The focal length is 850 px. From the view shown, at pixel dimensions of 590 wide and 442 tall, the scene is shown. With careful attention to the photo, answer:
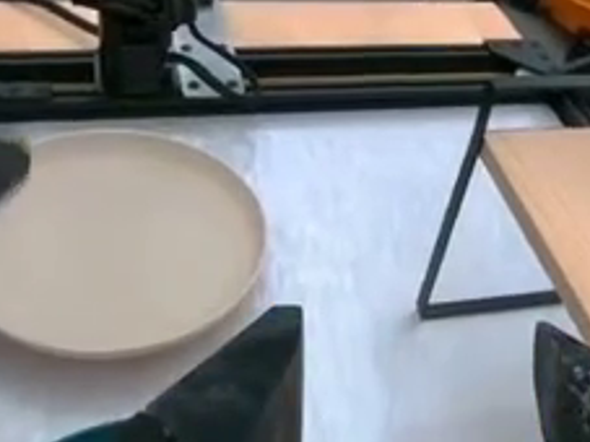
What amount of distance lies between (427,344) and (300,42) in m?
0.34

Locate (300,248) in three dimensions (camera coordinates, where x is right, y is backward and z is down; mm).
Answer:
(4, -566, 18)

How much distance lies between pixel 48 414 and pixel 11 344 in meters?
0.05

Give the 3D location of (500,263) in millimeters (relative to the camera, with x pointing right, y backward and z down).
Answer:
(142, -575, 29)

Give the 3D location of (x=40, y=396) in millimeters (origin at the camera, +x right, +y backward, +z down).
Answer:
(-137, -463, 94)

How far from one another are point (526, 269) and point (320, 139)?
18.8cm

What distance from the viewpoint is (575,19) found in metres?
2.34

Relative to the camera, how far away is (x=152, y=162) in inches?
23.19

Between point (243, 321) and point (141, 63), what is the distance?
0.23 meters

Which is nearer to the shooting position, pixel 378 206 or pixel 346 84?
pixel 378 206

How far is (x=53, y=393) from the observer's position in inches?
18.31

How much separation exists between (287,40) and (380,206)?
0.718 ft

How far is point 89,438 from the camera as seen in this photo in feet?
1.42

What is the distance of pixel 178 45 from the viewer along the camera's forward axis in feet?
2.21

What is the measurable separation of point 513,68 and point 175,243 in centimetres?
36.7

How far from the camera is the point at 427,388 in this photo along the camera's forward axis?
0.49m

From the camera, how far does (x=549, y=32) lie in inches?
95.91

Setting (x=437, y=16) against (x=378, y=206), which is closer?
(x=378, y=206)

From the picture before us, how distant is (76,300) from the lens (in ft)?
1.67

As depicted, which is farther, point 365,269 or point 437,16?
point 437,16

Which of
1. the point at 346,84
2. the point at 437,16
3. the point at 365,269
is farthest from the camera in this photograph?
the point at 437,16

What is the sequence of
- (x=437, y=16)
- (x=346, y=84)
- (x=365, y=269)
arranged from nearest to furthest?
1. (x=365, y=269)
2. (x=346, y=84)
3. (x=437, y=16)

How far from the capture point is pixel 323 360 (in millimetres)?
503
